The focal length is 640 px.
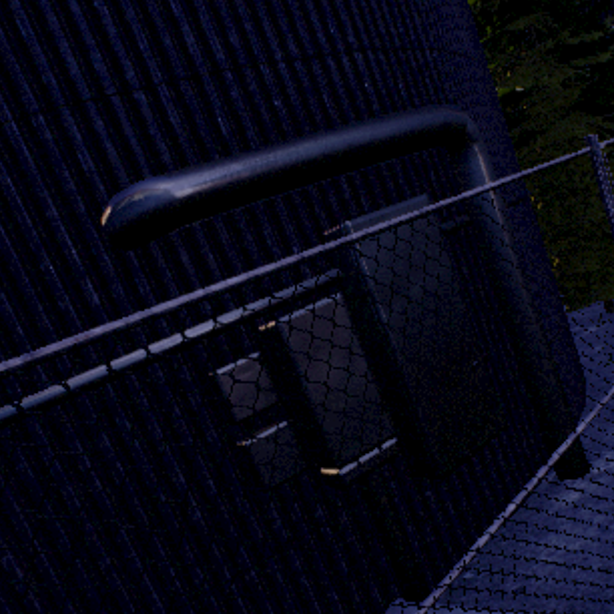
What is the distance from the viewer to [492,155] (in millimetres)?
8155

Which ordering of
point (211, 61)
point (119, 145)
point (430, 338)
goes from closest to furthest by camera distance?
point (119, 145) → point (211, 61) → point (430, 338)

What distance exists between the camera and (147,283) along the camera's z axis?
4758 mm

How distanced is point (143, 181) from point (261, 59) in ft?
5.63

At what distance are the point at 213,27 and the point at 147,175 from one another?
132 centimetres

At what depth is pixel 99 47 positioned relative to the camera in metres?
4.92

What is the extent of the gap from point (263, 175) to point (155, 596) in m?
3.18

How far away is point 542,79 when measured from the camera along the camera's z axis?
12807 mm

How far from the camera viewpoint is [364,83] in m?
6.30

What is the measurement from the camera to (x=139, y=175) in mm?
4885

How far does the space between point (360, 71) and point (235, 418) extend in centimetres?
343

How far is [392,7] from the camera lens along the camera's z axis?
22.9 ft

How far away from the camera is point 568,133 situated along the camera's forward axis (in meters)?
12.7

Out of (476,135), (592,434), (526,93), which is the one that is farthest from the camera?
(526,93)

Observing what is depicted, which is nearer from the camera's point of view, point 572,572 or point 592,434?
point 572,572

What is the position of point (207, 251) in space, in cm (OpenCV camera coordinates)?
(-75, -36, 503)

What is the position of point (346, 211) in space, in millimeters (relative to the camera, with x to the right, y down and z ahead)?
(336, -755, 5820)

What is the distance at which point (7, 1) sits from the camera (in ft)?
15.3

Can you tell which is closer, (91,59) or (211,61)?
(91,59)

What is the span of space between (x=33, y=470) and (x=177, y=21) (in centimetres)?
344

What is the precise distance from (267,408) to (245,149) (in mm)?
2026

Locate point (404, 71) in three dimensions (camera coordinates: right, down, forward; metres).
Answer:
(0.95, -2.19, 6.84)

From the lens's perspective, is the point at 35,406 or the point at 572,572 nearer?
the point at 35,406
